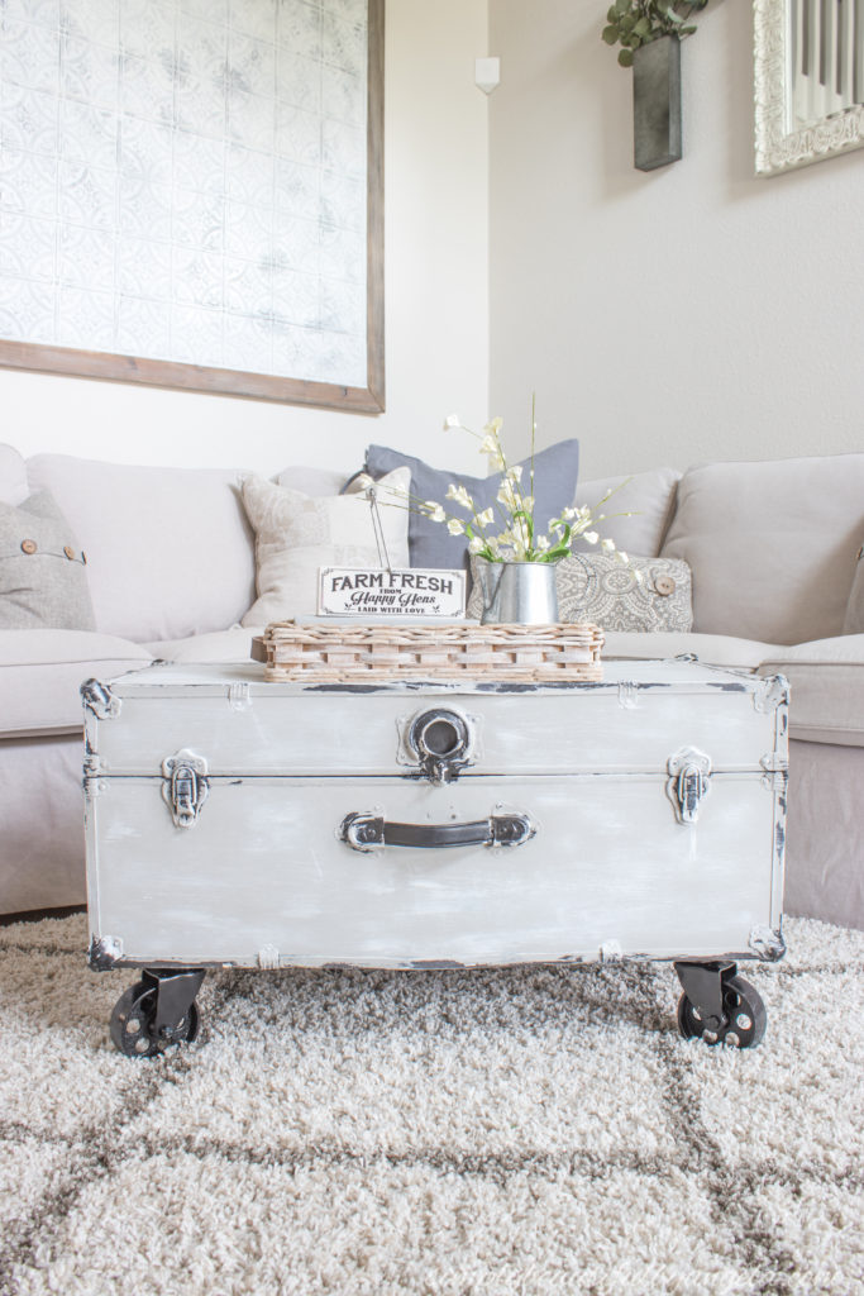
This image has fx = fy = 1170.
Relative to the camera, the sofa cushion at (x=154, y=543) sits at a depth of 2.54 metres.
From the viewpoint of this photo, the woven wicker tray at (x=429, y=652) is 1.49 metres away.
The Euclidean distance from the wall hanging planter at (x=657, y=104) to the lace patterned pillow at (x=617, y=592) measures 1.40 metres.
The extra depth of the beige knit pillow at (x=314, y=542) over the galvanized metal vase at (x=519, y=592) is 0.91 metres.
